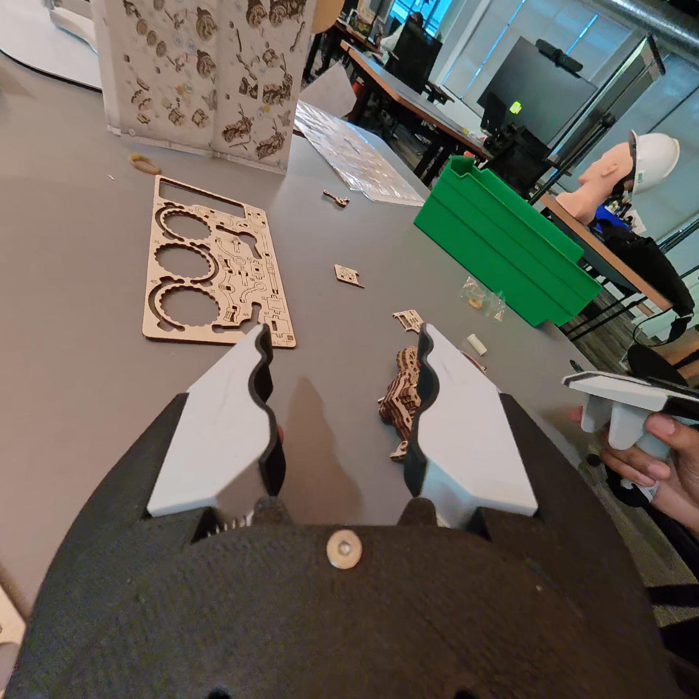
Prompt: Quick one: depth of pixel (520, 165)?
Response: 272.8 centimeters

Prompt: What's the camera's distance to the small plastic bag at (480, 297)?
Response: 41.9 centimeters

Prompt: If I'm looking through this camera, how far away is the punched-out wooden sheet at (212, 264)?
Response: 21.4 centimeters

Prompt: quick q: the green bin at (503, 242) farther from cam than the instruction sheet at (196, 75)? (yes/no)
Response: yes

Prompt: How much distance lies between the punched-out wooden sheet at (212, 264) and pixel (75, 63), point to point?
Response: 26.4 centimeters

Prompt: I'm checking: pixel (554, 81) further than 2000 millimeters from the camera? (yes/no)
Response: yes

